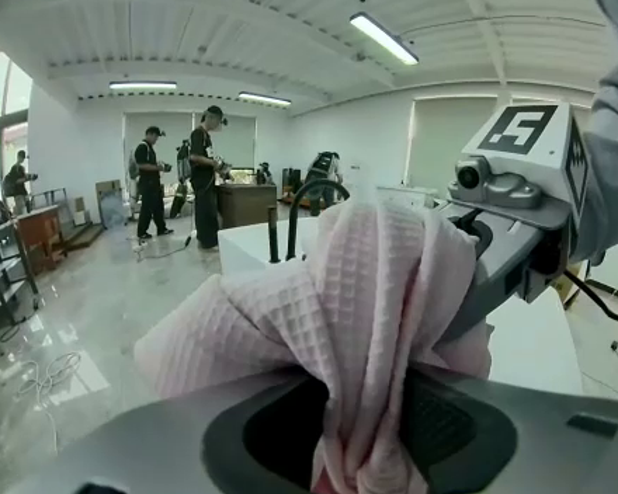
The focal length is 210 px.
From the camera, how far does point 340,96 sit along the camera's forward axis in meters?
4.337

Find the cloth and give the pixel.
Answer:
[370,326]

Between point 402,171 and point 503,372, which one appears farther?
point 402,171

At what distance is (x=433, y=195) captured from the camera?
10.256 feet

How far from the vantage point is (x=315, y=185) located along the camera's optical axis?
617mm

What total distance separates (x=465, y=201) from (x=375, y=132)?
474.3cm

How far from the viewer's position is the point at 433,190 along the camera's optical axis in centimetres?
322.6

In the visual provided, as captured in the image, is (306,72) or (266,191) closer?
(266,191)

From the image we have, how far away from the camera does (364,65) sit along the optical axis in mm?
2795

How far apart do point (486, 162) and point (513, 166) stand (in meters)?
0.022

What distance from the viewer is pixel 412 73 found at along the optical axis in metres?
2.909

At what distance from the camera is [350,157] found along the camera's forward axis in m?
4.633

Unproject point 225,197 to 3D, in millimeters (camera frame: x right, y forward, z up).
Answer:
(-884, 2226, 523)

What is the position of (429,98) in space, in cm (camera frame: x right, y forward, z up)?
(207.0, 310.5, 283.0)

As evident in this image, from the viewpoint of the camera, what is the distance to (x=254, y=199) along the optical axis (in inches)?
84.43

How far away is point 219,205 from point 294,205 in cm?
212.4

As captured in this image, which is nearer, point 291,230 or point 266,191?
point 291,230

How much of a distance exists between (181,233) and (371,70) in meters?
4.019
